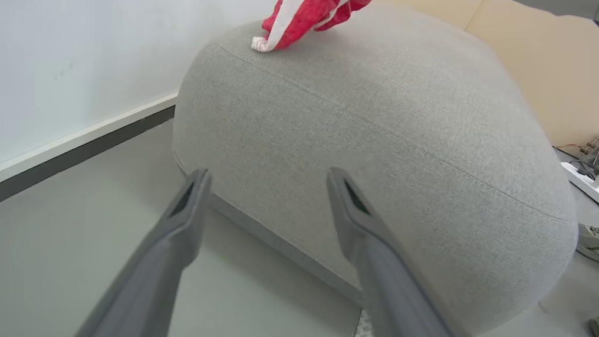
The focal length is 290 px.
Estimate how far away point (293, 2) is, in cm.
33.3
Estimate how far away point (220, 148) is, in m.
0.419
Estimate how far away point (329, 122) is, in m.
0.345
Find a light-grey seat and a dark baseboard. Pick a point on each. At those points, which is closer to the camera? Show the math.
Light-grey seat: pixel (385, 124), depth ≈ 33.5 cm
Dark baseboard: pixel (37, 174), depth ≈ 51.0 cm
Compare the depths: 33.5 < 51.0
Closer: light-grey seat
